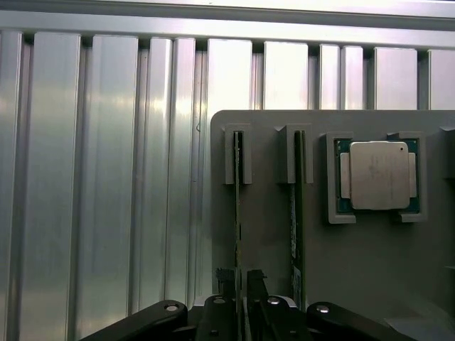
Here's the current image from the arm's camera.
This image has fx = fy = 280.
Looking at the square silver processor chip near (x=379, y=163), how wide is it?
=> 3.8 centimetres.
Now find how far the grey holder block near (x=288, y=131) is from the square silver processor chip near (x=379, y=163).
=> 6.3 centimetres.
